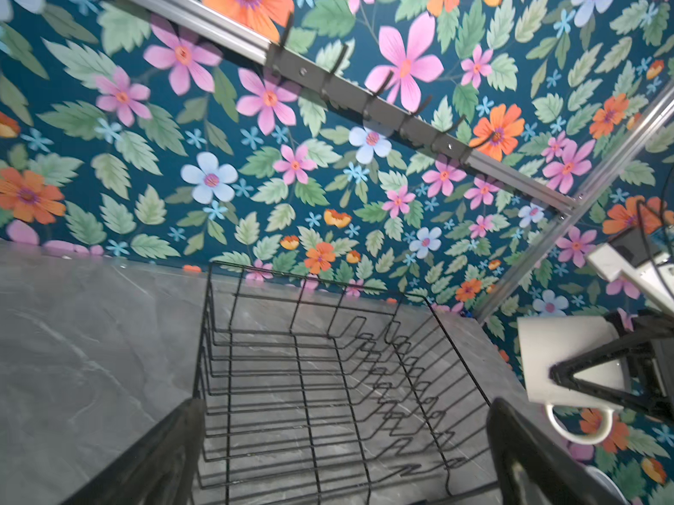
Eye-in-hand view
Going by the image alone, is the dish rack located at (338, 388) on the right or the left of the white mug located at (561, 338)? Format: JSON
Answer:
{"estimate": "left"}
After a forward step of 20cm, would the gripper's fingertips sit beyond the dish rack located at (338, 388)? Format: JSON
Answer:
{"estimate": false}
From where the camera sits, is the white mug located at (561, 338) closer or farther than the dish rack located at (338, 388)? Format: JSON
Answer:
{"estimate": "closer"}
